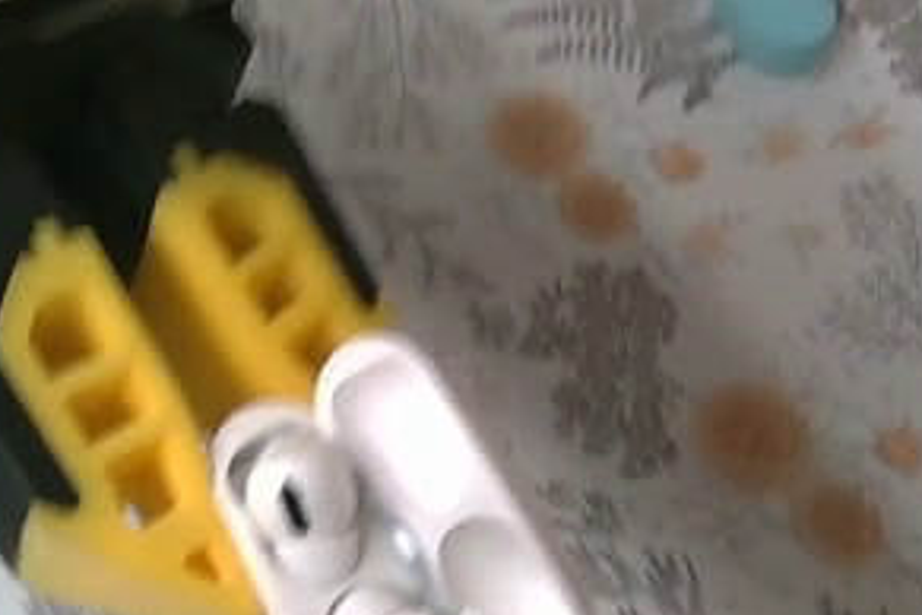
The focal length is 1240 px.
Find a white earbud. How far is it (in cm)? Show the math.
Location: (302, 492)
Endpoints: (302, 432), (302, 581)
Size in pixels = 581 - 432 = 149 px
Real size ≈ 2.1 cm
Distance = focal length * real size / size in pixels = 1240 * 2.1 / 149 = 17.5 cm
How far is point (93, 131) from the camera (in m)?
0.19
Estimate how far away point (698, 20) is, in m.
0.53
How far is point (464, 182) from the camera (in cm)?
48.0
